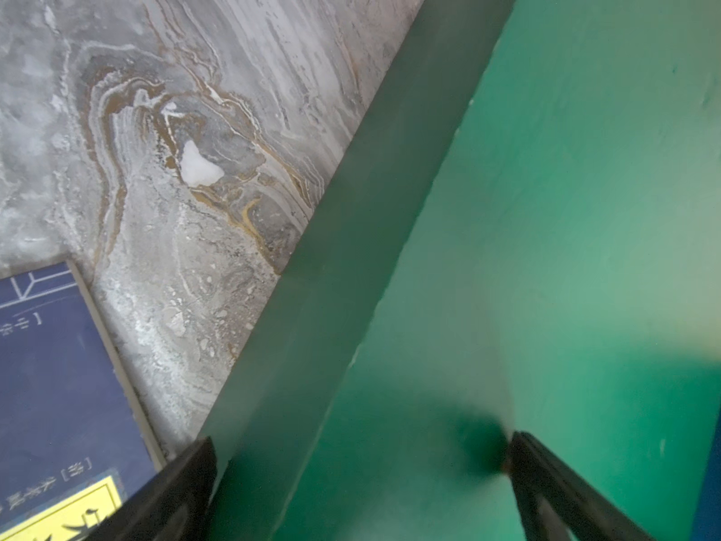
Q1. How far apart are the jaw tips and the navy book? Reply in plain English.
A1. Distance is 13.3cm.

